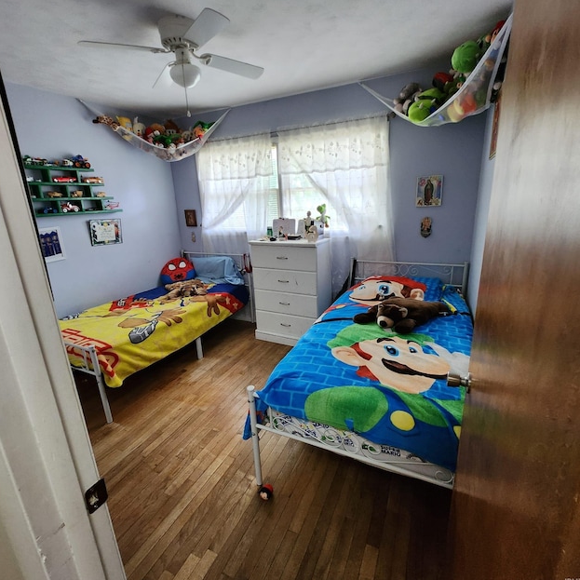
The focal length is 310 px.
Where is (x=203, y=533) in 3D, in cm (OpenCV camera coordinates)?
(-41, 116, 146)

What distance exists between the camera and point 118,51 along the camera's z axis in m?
2.11

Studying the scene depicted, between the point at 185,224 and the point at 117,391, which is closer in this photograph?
the point at 117,391

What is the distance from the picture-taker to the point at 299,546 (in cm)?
139

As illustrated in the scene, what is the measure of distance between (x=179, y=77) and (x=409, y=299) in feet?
7.39

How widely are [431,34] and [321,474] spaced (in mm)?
2951

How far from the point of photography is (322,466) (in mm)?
1811

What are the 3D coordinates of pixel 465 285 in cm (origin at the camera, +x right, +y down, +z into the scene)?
(165, -4, 287)

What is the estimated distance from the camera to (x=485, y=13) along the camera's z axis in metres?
1.87

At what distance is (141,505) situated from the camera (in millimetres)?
1620

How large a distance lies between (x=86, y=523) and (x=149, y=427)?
1.82 metres

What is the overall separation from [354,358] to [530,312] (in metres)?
1.28

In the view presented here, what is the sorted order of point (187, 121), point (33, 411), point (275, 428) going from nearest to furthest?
point (33, 411)
point (275, 428)
point (187, 121)

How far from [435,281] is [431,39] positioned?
187 cm

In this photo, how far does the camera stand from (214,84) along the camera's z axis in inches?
110

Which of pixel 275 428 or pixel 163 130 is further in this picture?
pixel 163 130

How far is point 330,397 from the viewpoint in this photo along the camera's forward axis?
1.42 m

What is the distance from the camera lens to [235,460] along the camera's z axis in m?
1.87

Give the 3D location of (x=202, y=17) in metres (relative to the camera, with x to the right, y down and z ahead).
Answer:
(-0.44, -1.38, 1.55)

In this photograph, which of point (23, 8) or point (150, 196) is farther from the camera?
point (150, 196)

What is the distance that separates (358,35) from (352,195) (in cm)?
133

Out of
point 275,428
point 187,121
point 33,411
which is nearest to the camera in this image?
point 33,411

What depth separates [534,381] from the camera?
451 mm
